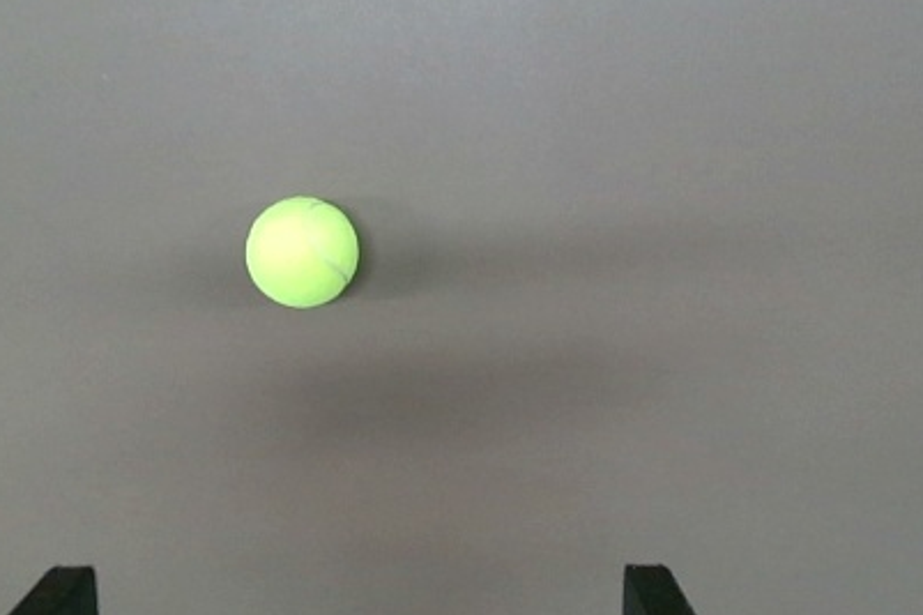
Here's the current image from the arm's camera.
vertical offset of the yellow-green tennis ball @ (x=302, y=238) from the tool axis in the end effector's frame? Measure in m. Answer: up 0.04 m
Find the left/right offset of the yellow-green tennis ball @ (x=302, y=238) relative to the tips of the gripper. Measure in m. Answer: left 0.06 m
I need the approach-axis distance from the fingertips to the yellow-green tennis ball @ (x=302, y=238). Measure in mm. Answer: approx. 345 mm
